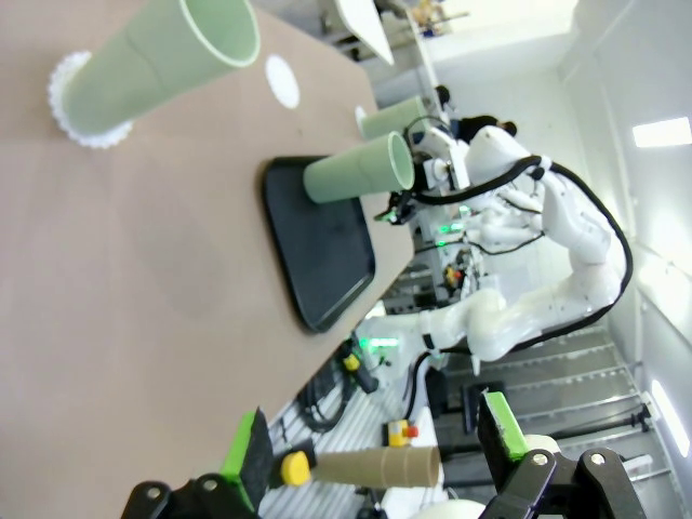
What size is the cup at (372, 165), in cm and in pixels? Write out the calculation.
True size ≈ 17.6 cm
Edge pixels: (304, 179), (411, 158)
Apparent size = sqrt((411 - 304)^2 + (179 - 158)^2) = 109 px
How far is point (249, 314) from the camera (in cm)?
44.3
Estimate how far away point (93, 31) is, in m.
0.274
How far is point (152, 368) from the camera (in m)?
0.307
